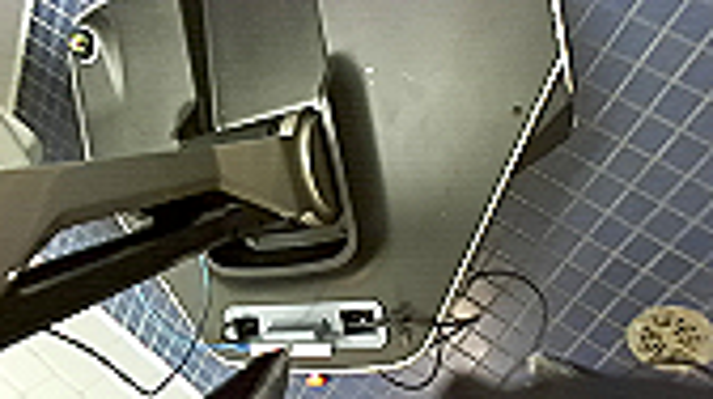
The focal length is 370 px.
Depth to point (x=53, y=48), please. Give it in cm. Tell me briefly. About 93.2 cm.
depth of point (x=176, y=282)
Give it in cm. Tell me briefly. 51.6 cm.
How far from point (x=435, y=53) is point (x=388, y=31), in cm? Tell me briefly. About 5.4 cm, straight-line.
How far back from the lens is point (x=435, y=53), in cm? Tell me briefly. 36.5 cm or so.
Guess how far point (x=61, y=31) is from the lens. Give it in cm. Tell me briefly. 91.2 cm, roughly.
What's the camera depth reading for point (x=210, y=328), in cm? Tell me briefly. Somewhere near 50.1 cm.
